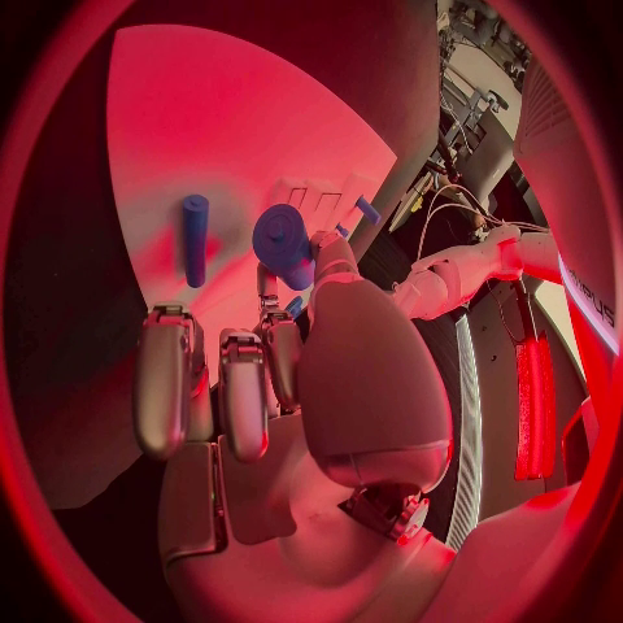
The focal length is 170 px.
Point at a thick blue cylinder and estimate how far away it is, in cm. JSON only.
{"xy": [195, 208], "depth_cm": 7.2}
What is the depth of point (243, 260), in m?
0.152
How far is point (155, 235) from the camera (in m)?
0.071
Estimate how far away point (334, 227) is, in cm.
24.6
